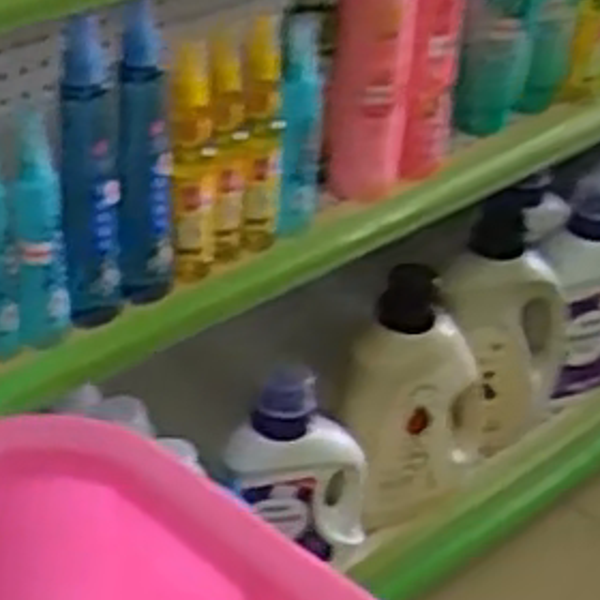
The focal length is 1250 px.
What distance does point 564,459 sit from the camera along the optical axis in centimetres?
150.3

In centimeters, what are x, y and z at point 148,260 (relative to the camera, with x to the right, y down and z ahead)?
(-11.2, -2.9, 92.7)

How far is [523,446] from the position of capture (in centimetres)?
143.1

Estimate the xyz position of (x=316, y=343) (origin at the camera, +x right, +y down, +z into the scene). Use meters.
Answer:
(0.019, 0.053, 1.521)

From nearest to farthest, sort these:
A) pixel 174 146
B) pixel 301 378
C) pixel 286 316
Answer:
1. pixel 174 146
2. pixel 301 378
3. pixel 286 316

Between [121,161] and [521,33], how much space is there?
1.468ft

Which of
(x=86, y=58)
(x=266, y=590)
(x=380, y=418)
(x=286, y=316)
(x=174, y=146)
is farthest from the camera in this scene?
(x=286, y=316)

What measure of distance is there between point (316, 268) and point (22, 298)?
0.269 m

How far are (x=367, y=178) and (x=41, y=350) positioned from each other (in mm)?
343

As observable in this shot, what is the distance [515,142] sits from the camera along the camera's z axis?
119.9cm

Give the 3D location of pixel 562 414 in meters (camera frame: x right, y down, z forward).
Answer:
(0.300, 0.133, 1.464)

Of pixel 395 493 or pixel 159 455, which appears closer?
pixel 159 455

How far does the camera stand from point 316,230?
1.037 metres

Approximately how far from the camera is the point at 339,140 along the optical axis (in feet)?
3.496

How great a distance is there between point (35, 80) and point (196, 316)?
371 millimetres

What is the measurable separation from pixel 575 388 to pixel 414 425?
0.296 m

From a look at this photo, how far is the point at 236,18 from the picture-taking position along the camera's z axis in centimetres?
88.2

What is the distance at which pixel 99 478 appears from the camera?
1.556ft

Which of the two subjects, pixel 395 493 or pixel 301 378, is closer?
pixel 301 378

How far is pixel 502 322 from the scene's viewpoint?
1.313m

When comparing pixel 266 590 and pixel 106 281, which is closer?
pixel 266 590

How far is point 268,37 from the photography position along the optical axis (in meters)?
0.920

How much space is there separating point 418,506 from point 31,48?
1.963 ft
